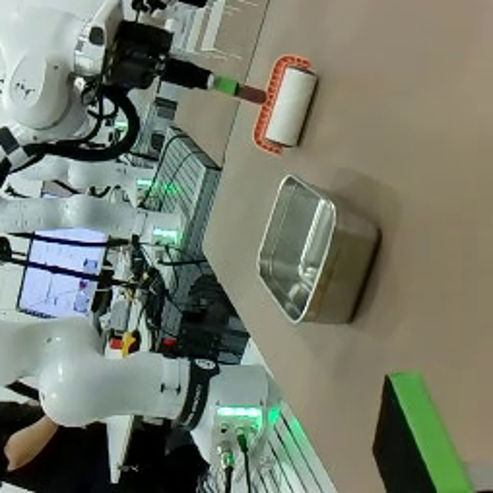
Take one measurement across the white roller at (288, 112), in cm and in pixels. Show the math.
Actual size ≈ 10.2 cm
Edge pixels: (279, 142), (302, 70)
Size in the image = sqrt((302 - 279)^2 + (142 - 70)^2) = 76 px
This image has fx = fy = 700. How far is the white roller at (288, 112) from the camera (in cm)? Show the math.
Distance from the camera = focal length * actual size / size in the image = 700 * 10.2 / 76 = 93.9 cm
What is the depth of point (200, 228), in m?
2.13
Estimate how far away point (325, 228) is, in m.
0.71
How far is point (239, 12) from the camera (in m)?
1.97
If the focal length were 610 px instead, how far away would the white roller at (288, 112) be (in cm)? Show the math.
Distance from the camera = focal length * actual size / size in the image = 610 * 10.2 / 76 = 81.9 cm
